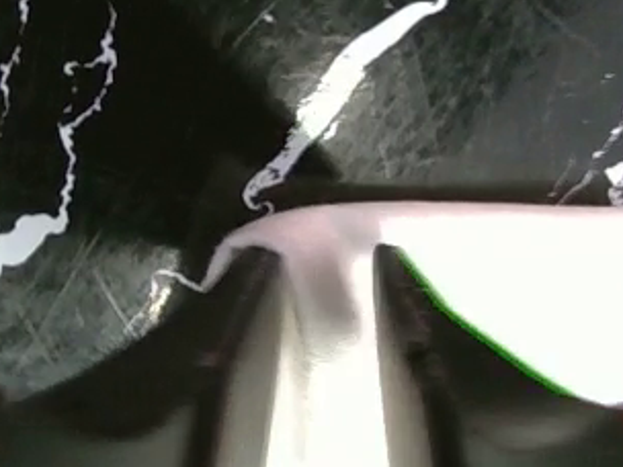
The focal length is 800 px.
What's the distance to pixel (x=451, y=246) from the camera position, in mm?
About 167 mm
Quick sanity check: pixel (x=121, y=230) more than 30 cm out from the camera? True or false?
False
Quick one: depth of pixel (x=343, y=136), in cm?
About 14.5 cm
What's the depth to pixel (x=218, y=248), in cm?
About 14.8 cm
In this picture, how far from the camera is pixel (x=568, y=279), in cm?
About 18.7 cm
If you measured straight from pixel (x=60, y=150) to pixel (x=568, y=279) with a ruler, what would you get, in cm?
About 12.0 cm
